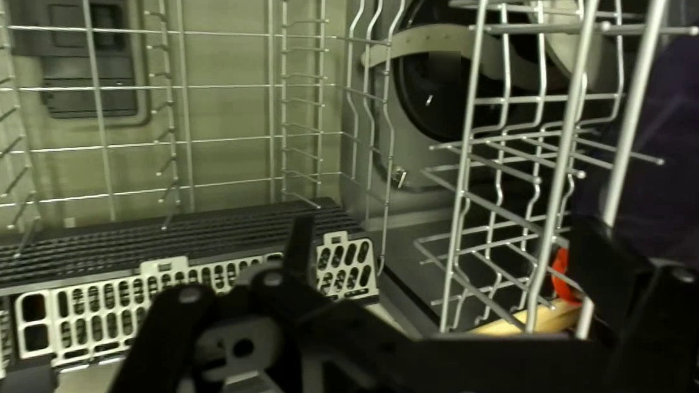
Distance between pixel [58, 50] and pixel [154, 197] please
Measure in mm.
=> roughly 204 mm
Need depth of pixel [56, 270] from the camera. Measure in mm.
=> roughly 446 mm
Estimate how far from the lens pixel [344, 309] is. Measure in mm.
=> roughly 96 mm
